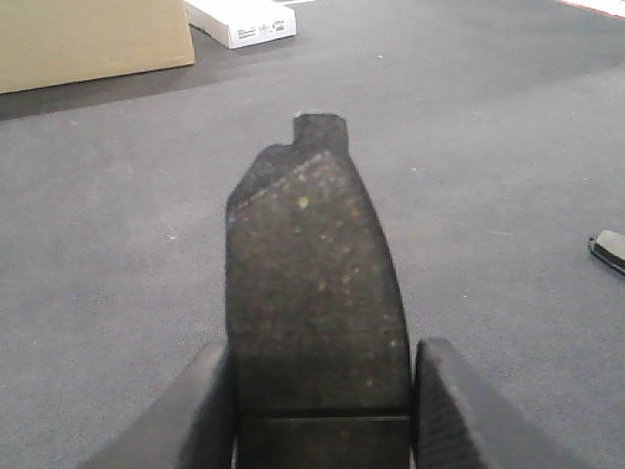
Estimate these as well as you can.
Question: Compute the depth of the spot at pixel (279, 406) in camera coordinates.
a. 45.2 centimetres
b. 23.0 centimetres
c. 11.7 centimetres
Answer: c.

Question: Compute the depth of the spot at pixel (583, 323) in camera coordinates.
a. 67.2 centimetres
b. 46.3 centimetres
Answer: b.

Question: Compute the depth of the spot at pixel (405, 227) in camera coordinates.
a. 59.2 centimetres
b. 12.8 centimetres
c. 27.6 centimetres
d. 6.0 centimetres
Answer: a.

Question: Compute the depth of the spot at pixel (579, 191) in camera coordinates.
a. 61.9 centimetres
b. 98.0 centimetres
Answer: a.

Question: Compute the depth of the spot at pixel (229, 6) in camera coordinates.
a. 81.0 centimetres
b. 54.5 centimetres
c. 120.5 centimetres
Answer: c.

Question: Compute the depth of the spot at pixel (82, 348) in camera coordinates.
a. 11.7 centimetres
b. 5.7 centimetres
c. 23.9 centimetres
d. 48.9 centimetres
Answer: d.

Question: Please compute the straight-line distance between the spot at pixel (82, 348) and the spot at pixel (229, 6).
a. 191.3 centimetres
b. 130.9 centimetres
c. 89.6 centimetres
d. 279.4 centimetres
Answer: c.

